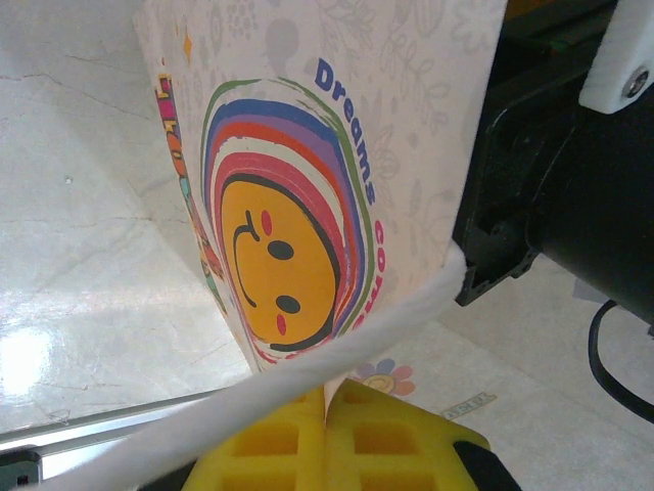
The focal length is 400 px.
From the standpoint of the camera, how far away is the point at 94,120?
0.813 ft

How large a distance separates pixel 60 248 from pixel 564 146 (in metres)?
0.281

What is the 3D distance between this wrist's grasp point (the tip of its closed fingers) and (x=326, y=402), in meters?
0.017

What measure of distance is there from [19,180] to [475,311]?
1.498 feet

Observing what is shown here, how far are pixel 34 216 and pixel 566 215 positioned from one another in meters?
0.280

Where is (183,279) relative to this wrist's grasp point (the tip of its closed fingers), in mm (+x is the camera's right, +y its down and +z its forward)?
(-106, -10, 213)

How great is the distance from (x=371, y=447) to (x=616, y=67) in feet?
0.253

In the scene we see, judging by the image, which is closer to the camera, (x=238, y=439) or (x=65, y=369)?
(x=238, y=439)

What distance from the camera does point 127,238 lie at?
0.908 ft

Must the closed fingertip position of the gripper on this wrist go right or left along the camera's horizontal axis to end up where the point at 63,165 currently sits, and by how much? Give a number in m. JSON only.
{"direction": "left", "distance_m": 0.160}

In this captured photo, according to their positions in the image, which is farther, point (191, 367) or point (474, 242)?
point (191, 367)

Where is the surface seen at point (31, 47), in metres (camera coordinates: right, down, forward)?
(-0.163, -0.112, 0.223)

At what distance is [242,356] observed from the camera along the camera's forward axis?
351 millimetres

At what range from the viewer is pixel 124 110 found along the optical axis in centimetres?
25.5

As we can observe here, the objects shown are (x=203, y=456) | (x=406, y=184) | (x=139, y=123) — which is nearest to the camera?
(x=203, y=456)

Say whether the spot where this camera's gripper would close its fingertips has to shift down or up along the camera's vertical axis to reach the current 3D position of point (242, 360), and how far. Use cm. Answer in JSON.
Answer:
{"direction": "down", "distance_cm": 6.5}

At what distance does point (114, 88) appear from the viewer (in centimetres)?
24.9

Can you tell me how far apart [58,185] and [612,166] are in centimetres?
27.9

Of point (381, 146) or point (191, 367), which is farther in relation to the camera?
point (191, 367)

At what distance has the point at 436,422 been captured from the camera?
6.8 centimetres

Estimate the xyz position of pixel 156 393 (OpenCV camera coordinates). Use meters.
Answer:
(-0.132, 0.117, 0.320)

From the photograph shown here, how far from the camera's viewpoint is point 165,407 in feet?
1.072

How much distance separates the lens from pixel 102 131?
25.2cm

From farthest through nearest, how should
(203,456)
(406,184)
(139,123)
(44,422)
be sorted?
(44,422)
(139,123)
(406,184)
(203,456)

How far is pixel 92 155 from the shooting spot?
0.828 ft

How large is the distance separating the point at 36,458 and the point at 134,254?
163 millimetres

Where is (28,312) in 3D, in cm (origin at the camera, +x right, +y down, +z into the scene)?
(-19.1, 4.3, 25.8)
